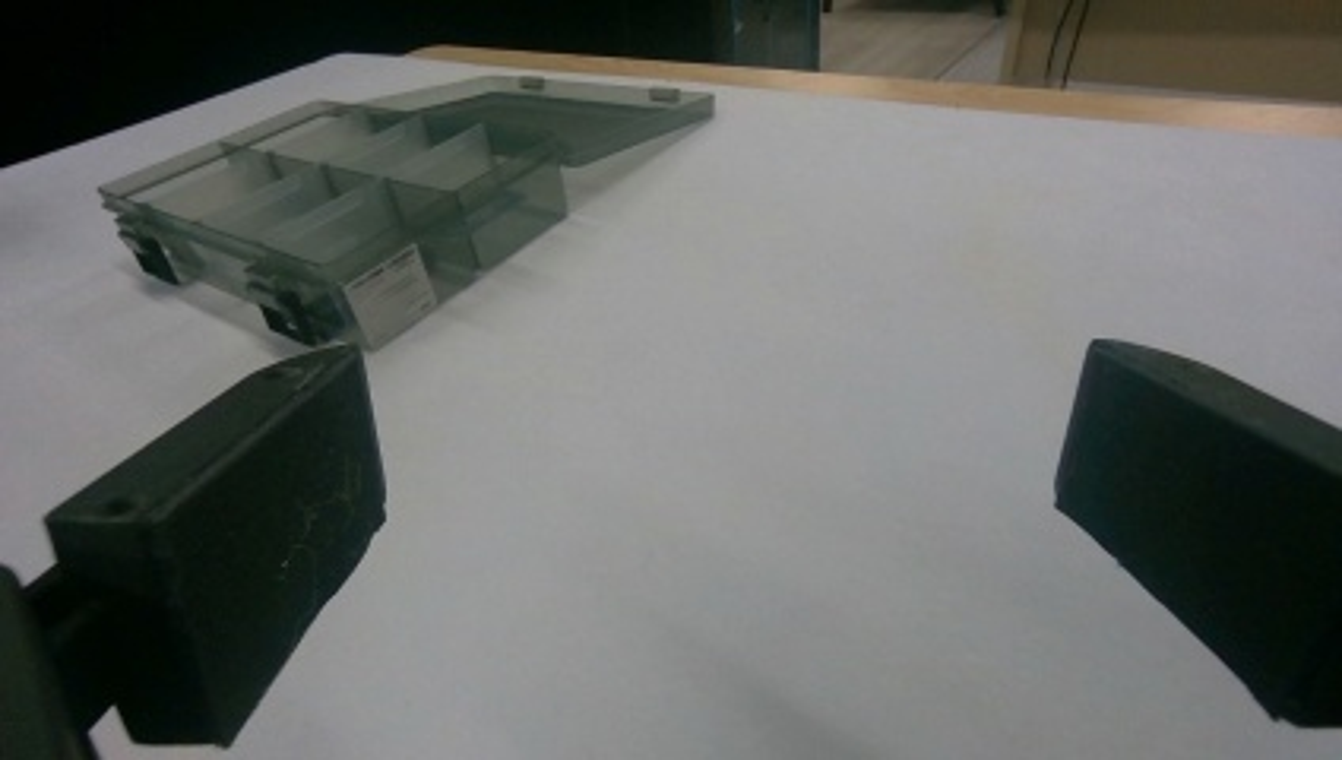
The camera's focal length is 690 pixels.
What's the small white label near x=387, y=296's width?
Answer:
3.2 cm
